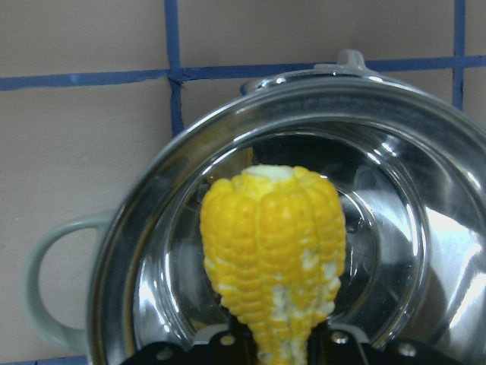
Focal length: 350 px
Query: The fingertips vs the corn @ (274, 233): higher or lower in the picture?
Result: lower
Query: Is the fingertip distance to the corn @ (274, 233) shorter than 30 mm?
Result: no
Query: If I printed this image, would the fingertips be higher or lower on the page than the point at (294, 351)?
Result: higher
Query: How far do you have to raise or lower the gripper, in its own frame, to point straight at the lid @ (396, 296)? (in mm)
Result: down: 38
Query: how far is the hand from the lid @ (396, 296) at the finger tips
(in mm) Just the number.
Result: 146
